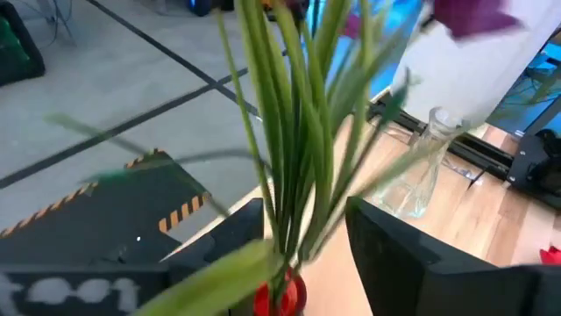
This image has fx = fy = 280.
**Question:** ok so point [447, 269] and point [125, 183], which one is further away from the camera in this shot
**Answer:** point [125, 183]

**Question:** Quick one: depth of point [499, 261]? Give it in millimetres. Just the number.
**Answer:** 469

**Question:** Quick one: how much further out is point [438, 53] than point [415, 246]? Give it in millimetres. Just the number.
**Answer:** 307

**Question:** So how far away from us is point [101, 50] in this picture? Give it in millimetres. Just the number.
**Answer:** 2432

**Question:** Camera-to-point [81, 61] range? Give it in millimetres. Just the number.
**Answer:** 2292

